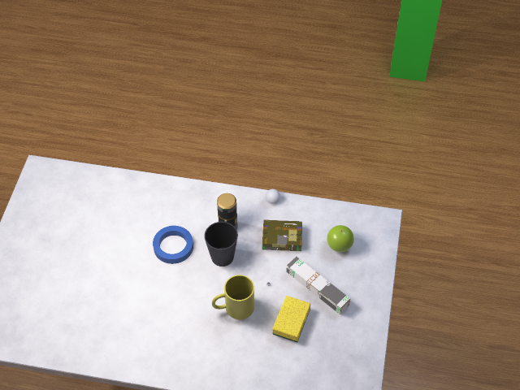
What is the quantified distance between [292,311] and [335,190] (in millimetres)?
1225

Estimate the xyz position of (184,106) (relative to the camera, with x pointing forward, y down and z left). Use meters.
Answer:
(3.789, -0.368, 0.313)

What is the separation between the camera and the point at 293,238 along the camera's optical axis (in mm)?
2504

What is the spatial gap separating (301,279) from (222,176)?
1.21m

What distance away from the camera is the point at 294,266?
2.44 metres

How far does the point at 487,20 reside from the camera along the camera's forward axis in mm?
4084

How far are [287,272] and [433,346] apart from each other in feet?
2.97

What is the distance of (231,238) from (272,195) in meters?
0.19

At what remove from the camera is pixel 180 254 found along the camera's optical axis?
8.143 ft

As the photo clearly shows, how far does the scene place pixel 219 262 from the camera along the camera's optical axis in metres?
2.47

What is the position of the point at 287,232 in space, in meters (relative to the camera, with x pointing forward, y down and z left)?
(2.515, 0.105, -0.075)

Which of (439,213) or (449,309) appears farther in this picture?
(439,213)

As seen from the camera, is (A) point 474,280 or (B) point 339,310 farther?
(A) point 474,280

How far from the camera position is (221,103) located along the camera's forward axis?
3.80 m

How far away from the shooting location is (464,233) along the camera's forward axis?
134.43 inches

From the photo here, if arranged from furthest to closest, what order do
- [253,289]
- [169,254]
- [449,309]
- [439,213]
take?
1. [439,213]
2. [449,309]
3. [169,254]
4. [253,289]

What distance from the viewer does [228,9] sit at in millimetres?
4132

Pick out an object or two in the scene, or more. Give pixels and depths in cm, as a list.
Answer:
- can (227, 209): 244.2 cm
